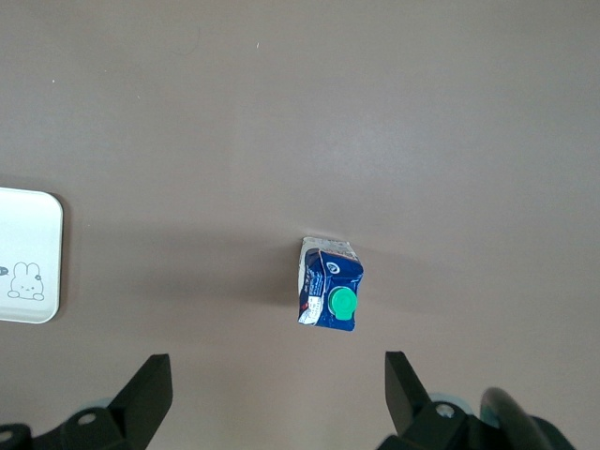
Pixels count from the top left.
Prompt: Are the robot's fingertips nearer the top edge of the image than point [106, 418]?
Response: Yes.

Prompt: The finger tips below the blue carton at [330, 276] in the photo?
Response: Yes.

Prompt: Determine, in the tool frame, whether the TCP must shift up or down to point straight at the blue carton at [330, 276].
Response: It's down in the gripper's frame.

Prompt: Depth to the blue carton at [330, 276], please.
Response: Around 406 mm.

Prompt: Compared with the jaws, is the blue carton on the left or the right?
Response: Looks like right.

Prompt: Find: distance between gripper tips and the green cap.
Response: About 246 mm.

